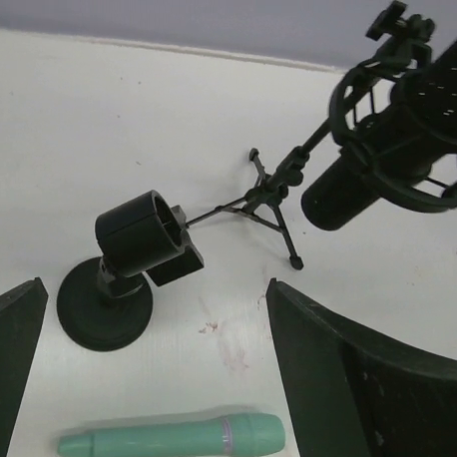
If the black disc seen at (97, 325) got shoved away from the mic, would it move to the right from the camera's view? No
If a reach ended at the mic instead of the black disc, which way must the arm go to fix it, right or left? Left
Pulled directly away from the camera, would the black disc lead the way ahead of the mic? Yes
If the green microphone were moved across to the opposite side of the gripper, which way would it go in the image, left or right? Left
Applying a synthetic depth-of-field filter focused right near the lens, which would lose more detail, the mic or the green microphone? The green microphone
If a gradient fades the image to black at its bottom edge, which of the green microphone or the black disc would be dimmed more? The green microphone
